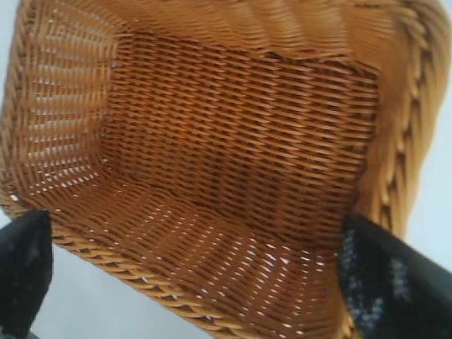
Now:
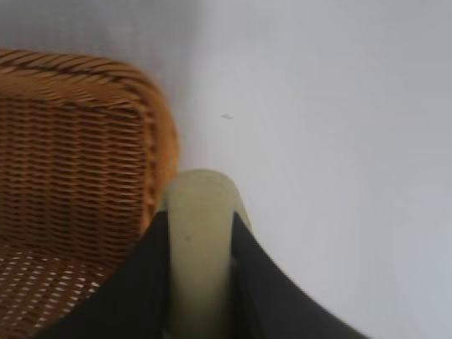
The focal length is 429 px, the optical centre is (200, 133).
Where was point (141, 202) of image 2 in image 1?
[339, 171]
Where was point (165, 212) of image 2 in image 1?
on the gripper
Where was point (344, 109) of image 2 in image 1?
out of view
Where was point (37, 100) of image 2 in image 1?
[236, 52]
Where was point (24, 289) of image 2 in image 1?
[197, 242]
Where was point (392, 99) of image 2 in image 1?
out of view
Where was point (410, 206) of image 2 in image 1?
out of view
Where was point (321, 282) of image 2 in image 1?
out of view
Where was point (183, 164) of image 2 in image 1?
hidden
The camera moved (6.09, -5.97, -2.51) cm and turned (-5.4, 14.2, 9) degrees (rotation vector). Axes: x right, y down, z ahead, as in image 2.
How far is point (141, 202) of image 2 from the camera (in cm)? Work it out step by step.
Same point in image 1: (339, 171)
Lens distortion: small
Without the rotation = (339, 171) rotated by (5.4, -14.2, -9) degrees = (229, 117)
Parallax in x = 229 - 141 = 88 px
Pixels from centre = 229 - 200 = 29 px
Depth = (focal length * move right - pixels from centre * move ahead) / parallax = (429 * 6.09 - 29 * (-2.51)) / 88 = (2612.61 - (-72.79)) / 88 = 2685.4 / 88 = 30.5 cm
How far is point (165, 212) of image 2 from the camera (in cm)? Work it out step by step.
Same point in image 1: it moves with the camera, so can't triangulate
Estimated depth ≈ 11.3 cm
